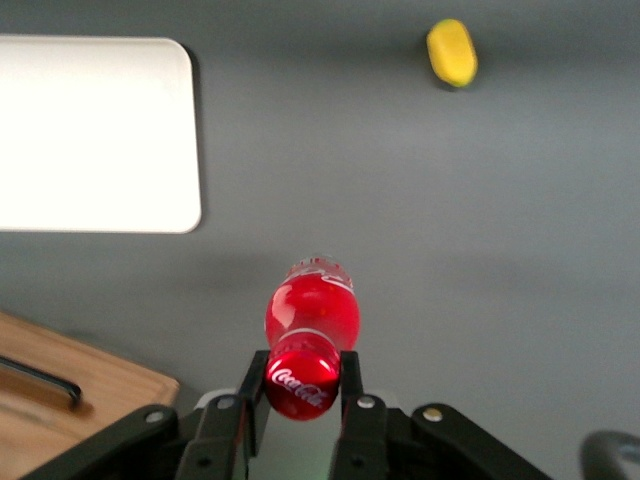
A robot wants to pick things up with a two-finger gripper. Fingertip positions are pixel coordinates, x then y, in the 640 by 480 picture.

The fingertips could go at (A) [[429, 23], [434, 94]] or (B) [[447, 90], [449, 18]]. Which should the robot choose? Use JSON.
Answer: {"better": "B", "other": "slips"}

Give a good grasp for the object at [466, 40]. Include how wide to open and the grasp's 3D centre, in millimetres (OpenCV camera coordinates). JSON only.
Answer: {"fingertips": [[418, 64], [478, 49]], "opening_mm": 81, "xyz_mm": [166, -246, 511]}

